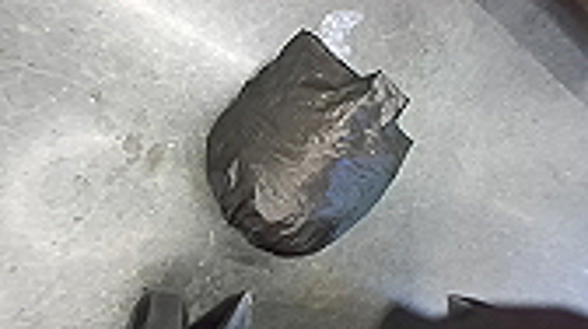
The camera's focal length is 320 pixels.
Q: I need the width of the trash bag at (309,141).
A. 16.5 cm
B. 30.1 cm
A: B.
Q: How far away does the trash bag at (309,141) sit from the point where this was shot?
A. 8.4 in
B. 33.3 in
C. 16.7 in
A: C.
